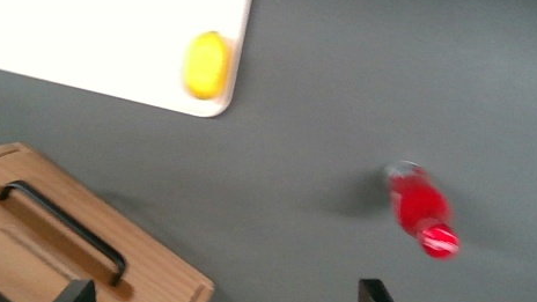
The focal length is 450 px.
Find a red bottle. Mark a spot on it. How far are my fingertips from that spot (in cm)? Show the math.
Where the fingertips would meet: pixel (222, 287), depth ≈ 15.5 cm
Red bottle: pixel (421, 212), depth ≈ 41.1 cm
Forward = object depth - fingertip depth = 41.1 - 15.5 = 25.6 cm
Right of the fingertips ≈ 16.8 cm
Down from the fingertips ≈ 1.9 cm
Straight-line distance = √(forward² + right² + down²) = √(25.6² + 16.8² + 1.9²) = 30.7 cm
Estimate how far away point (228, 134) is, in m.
0.578
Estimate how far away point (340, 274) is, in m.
0.587
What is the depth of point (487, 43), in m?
0.508
